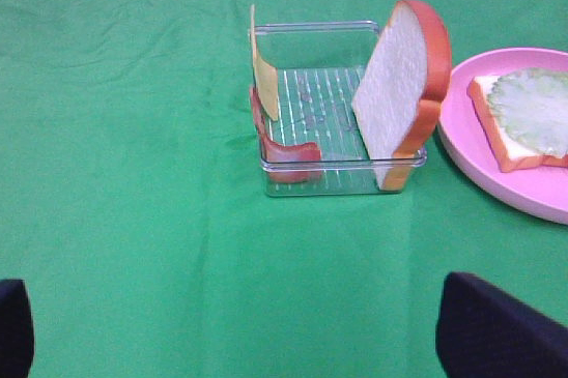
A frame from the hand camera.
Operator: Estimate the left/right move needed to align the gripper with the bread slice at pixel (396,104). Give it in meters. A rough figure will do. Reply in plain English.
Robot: The arm's lateral step to align the jaws with the bread slice at pixel (396,104) is 0.13 meters to the right.
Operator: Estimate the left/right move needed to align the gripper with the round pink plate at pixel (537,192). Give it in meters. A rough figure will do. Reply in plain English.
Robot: The arm's lateral step to align the jaws with the round pink plate at pixel (537,192) is 0.26 meters to the right.
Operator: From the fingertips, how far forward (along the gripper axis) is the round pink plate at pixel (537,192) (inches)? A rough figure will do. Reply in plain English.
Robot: The round pink plate at pixel (537,192) lies ahead of the gripper tips, along the gripper axis, by 12 inches.
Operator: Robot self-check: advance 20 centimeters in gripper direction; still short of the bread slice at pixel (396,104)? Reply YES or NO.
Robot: YES.
